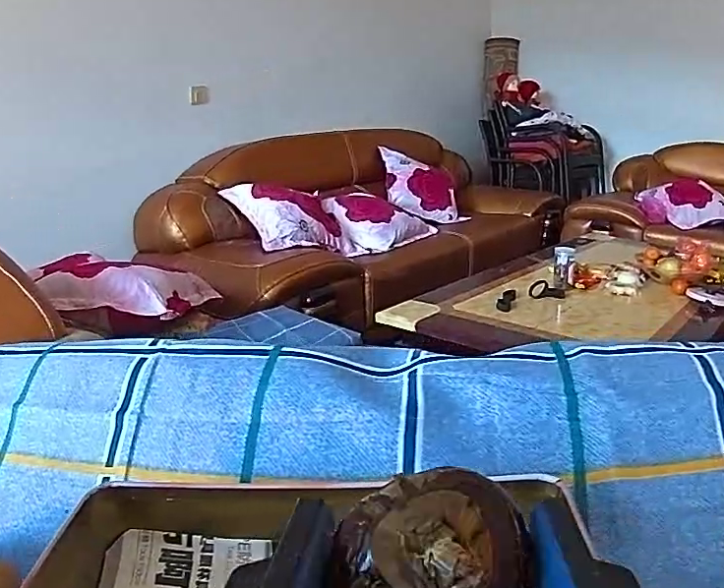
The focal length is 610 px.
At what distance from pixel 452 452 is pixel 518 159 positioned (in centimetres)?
369.9

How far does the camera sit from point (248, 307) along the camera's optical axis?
1.86 metres

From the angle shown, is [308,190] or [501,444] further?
[308,190]

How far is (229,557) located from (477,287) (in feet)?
5.00

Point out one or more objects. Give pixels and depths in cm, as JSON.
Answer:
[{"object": "low coffee table", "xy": [576, 298], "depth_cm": 158.0}, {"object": "dark brown shrivelled fruit", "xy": [430, 580], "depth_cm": 9.5}]

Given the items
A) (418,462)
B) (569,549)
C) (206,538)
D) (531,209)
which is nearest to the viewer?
(569,549)

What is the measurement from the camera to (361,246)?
7.923ft

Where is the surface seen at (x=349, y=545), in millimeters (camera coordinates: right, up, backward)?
(-3, -45, -102)

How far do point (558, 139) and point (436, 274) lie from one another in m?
1.69

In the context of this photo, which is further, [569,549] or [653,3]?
[653,3]

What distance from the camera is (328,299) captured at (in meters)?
2.06

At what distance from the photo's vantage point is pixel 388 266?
89.54 inches

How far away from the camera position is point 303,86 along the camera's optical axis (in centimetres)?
306.0

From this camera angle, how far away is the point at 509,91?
3.83m

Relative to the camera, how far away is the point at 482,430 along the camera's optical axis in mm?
277

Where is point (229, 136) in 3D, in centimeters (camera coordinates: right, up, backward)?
(-63.8, 75.8, -278.3)

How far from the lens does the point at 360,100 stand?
337.5 centimetres

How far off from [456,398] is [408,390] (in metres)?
0.03
